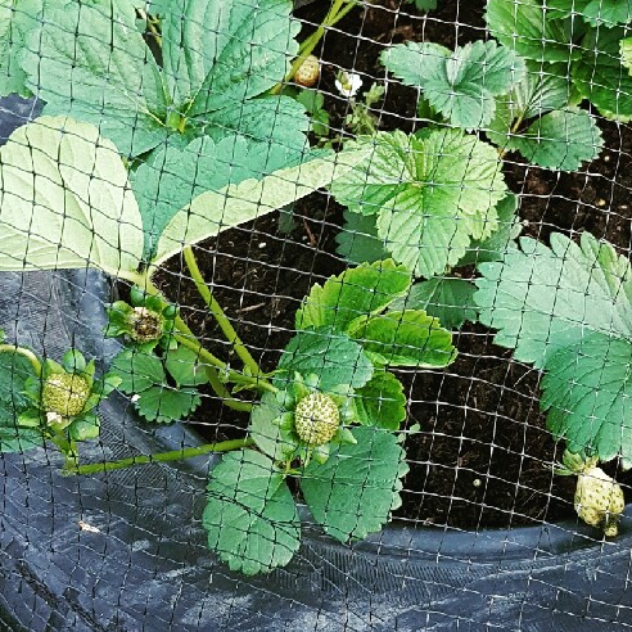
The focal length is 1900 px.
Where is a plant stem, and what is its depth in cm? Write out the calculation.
Position in the image: (156, 457)
Endpoints: (63, 473), (251, 441)
Apparent size = sqrt((251 - 63)**2 + (473 - 441)**2) = 191 px
Physical size ~ 7.1 cm
Distance from the camera = focal length * physical size / apparent size = 1900 * 7.1 / 191 = 70.6 cm
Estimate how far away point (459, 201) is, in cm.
73.0
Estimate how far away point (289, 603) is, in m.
0.68
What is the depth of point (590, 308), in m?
0.71
